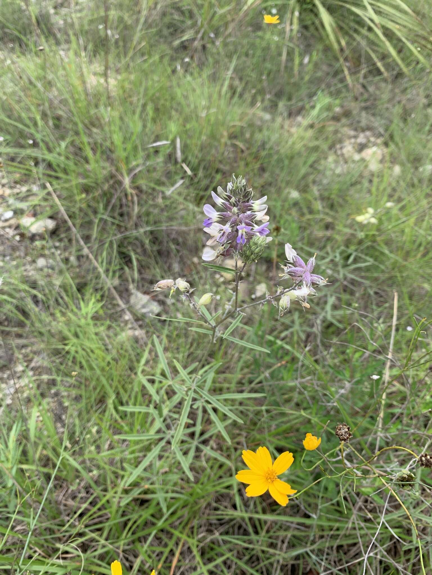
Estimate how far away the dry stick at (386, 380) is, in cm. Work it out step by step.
Endpoints: (397, 292), (376, 450)
Real size: about 14.3 cm
Size in the image = sqrt((397 - 376)^2 + (450 - 292)^2) = 159 px
Focal length: about 460 px
Distance = focal length * real size / size in the image = 460 * 14.3 / 159 = 41.4 cm
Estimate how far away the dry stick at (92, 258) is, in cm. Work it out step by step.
Endpoints: (45, 183), (145, 341)
Real size: about 21.7 cm
Size in the image = sqrt((145 - 45)^2 + (341 - 183)^2) = 187 px
Distance = focal length * real size / size in the image = 460 * 21.7 / 187 = 53.4 cm
